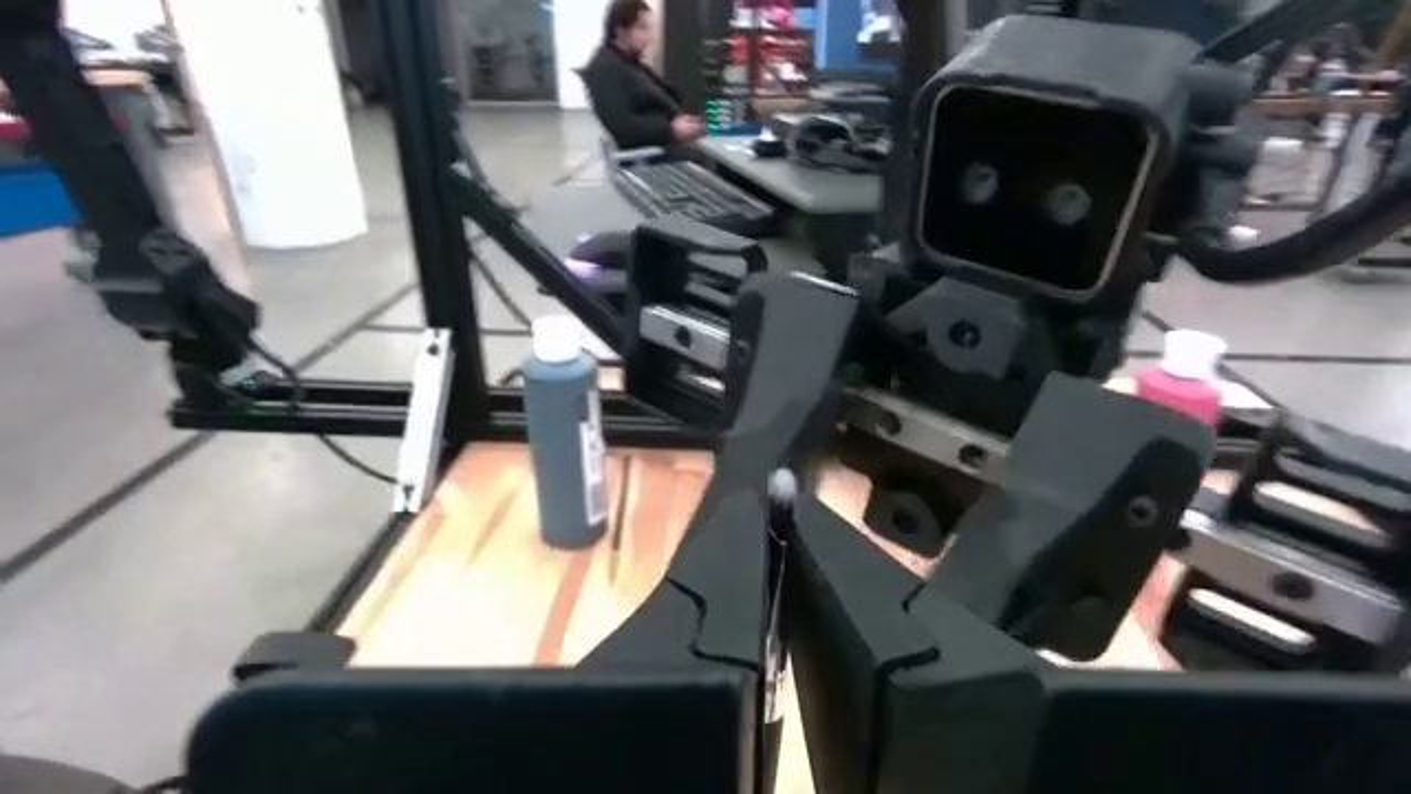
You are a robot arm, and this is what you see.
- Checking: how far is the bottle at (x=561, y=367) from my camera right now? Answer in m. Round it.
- It's about 0.46 metres away.
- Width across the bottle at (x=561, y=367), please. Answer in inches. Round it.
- It's about 2 inches across.
